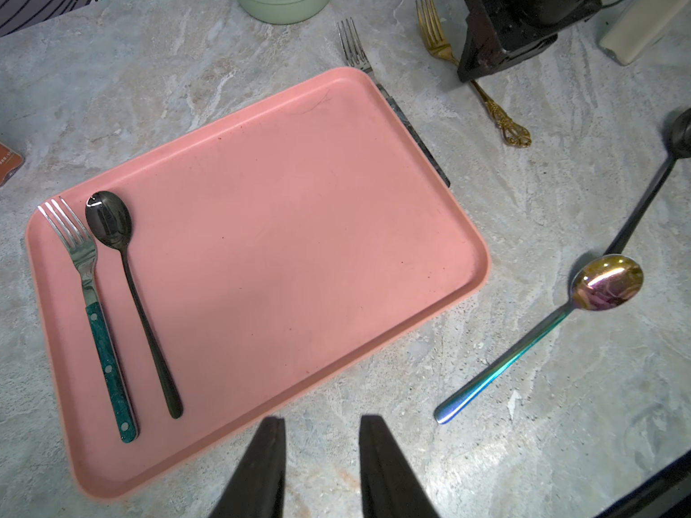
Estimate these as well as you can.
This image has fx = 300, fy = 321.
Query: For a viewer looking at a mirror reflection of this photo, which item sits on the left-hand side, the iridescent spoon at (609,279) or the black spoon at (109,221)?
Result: The iridescent spoon
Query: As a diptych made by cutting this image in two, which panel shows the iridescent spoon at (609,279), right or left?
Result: Right
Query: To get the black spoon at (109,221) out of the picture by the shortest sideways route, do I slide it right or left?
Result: Left
